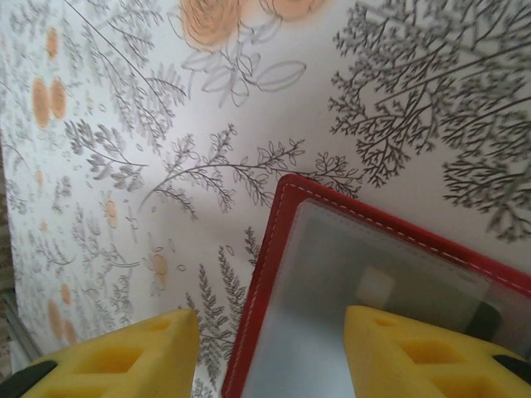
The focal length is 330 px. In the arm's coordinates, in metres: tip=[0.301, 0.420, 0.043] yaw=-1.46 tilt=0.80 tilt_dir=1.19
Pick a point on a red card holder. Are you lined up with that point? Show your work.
Red card holder: at (334, 253)
Spot straight below the gripper: (313, 299)
Gap right in the image ≈ 0.009 m
Gap up in the image ≈ 0.017 m
Image right, in the arm's axes = (cos(yaw), sin(yaw)) = (cos(-1.46), sin(-1.46)) = (0.111, -0.994)
Image up, in the arm's axes = (-sin(yaw), cos(yaw)) = (0.994, 0.111)
Move = gap right · image right + gap up · image up = 0.009 · (0.111, -0.994) + 0.017 · (0.994, 0.111) = (0.018, -0.007) m
Goal = tip + move = (0.301, 0.420) + (0.018, -0.007) = (0.319, 0.413) m
Length of the move = √(0.018² + (-0.007)²) = 0.019 m
Lined up (within 0.02 m)? 0.019 < 0.02, so yes
